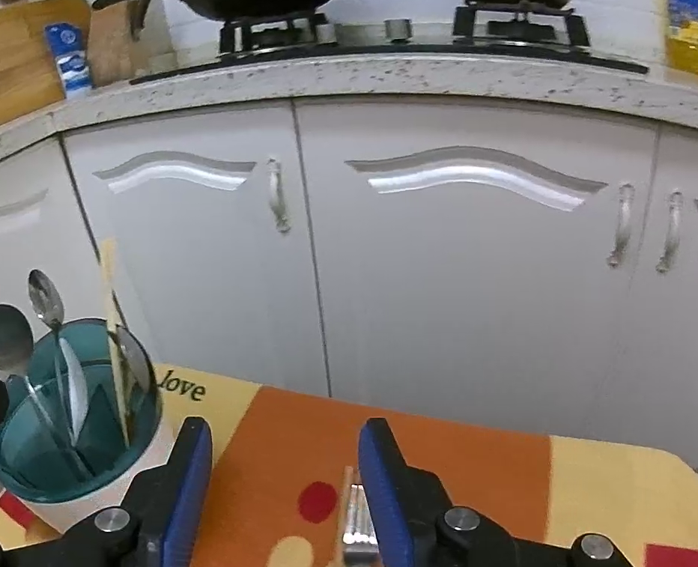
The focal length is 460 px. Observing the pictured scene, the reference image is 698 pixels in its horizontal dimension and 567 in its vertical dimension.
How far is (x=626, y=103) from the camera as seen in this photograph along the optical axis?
0.401 meters

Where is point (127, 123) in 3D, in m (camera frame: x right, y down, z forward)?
(-0.329, -0.253, 0.619)

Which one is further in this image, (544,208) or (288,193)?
(288,193)

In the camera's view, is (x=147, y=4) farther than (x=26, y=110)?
Yes

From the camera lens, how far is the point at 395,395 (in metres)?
0.761

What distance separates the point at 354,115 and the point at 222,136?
189 millimetres

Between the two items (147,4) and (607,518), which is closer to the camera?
(607,518)

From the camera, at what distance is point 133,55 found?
0.927m

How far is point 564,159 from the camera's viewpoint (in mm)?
479

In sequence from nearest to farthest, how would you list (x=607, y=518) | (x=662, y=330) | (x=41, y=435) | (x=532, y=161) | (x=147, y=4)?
(x=41, y=435), (x=607, y=518), (x=532, y=161), (x=662, y=330), (x=147, y=4)

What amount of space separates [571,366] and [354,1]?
34.94 inches

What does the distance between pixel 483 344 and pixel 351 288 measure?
0.686 ft

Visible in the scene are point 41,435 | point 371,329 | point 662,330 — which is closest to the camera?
point 41,435

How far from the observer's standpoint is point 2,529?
263mm

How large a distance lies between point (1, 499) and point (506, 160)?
0.631 meters

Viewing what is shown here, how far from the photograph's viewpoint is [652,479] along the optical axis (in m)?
0.290

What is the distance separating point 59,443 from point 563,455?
37.9 cm

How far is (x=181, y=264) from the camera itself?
750mm

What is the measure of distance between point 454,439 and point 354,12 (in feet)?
3.184

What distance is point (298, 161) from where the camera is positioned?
585 mm

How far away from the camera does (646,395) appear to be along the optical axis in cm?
59.8

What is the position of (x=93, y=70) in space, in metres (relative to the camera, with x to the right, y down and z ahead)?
(-0.599, -0.538, 0.915)

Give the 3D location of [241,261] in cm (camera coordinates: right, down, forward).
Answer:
(-16.6, -3.4, 70.4)
